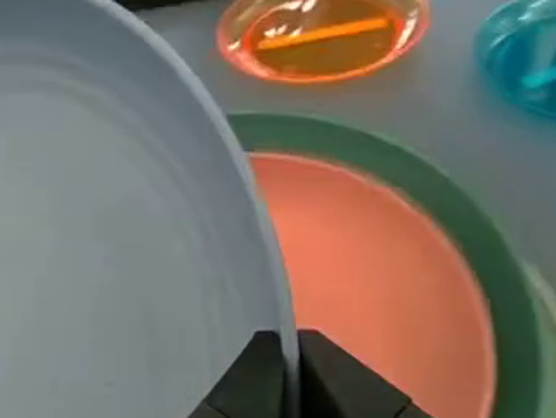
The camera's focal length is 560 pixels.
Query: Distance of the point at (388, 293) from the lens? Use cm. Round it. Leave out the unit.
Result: 22
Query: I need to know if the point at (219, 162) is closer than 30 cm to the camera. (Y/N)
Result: Y.
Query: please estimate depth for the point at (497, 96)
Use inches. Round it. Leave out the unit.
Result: 15
